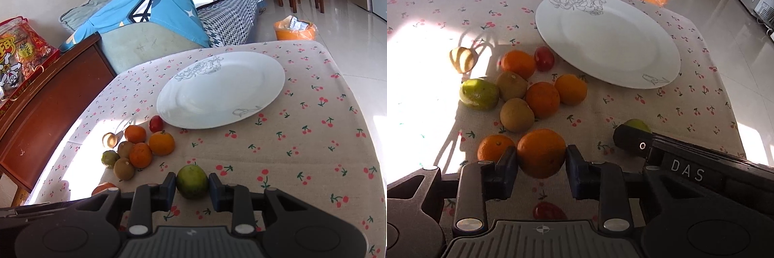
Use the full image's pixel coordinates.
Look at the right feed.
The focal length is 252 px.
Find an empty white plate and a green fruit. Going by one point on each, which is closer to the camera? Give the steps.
Empty white plate: pixel (611, 40), depth: about 31.8 cm
Green fruit: pixel (479, 94), depth: about 20.4 cm
Compare the depths: 20.4 < 31.8
Closer to the camera: green fruit
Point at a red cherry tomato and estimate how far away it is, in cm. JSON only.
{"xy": [544, 57], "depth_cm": 25.7}
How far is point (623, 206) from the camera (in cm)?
7.0
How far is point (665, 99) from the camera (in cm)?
27.4
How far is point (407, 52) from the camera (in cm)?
24.0
